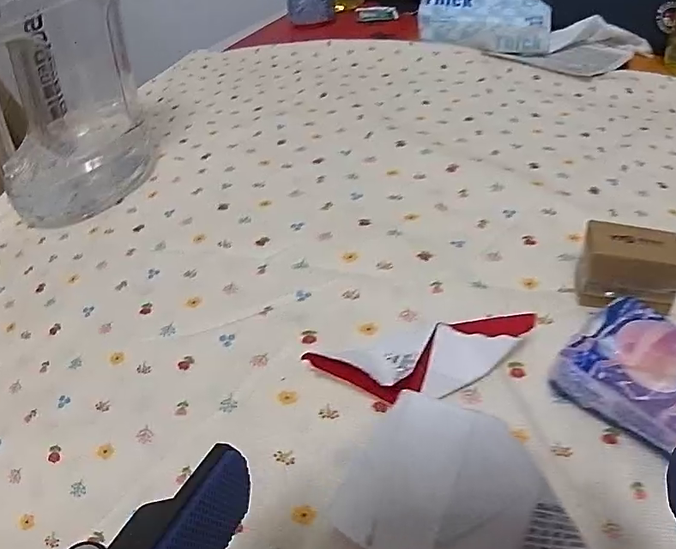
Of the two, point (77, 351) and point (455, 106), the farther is point (455, 106).
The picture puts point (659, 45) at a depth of 51 centimeters.
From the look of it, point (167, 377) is 22 centimeters from the camera.
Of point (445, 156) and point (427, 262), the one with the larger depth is point (445, 156).
